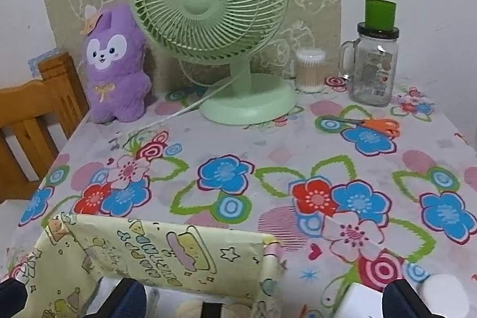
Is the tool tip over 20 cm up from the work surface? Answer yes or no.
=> no
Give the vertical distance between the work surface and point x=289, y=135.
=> It's 0.0 cm up.
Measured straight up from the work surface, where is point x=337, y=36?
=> Its height is 8.8 cm.
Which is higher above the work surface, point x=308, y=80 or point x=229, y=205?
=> Point x=308, y=80 is higher.
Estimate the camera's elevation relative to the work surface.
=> The camera is at 26.0 cm.
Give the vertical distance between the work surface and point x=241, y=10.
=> It's 19.0 cm up.
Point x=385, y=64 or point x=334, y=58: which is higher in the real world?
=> Point x=385, y=64 is higher.
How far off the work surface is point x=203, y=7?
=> Its height is 20.0 cm.
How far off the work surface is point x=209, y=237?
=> It's 9.3 cm up.
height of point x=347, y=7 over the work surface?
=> Its height is 15.0 cm.
